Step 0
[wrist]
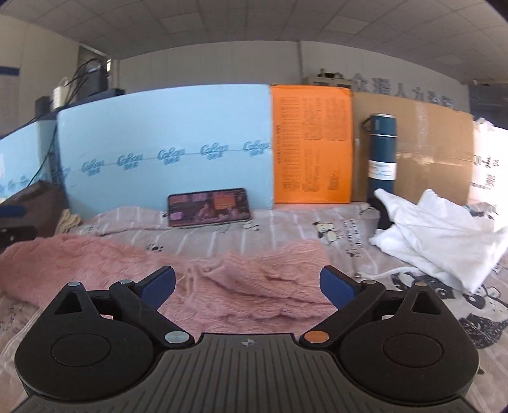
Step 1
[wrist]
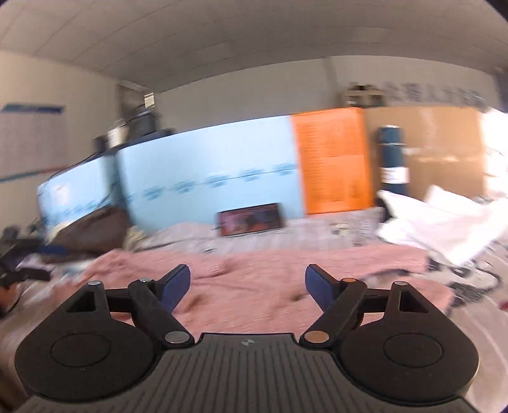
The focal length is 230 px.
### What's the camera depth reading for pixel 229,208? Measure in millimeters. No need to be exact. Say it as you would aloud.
Five hundred ninety-six millimetres

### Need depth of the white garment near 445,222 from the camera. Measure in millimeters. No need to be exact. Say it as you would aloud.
Two hundred ninety-three millimetres

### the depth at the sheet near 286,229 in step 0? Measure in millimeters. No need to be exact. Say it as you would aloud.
Three hundred sixty-four millimetres

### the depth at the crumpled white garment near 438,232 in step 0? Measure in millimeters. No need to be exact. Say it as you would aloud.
Two hundred sixty-nine millimetres

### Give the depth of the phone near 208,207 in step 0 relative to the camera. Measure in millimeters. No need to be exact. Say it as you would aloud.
Four hundred fifty-five millimetres

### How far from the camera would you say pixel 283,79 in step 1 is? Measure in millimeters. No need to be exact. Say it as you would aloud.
Three thousand six hundred sixty-one millimetres

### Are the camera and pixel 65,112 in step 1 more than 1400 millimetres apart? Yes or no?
Yes

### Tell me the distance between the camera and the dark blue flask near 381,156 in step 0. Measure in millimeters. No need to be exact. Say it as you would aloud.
Four hundred thirty-six millimetres

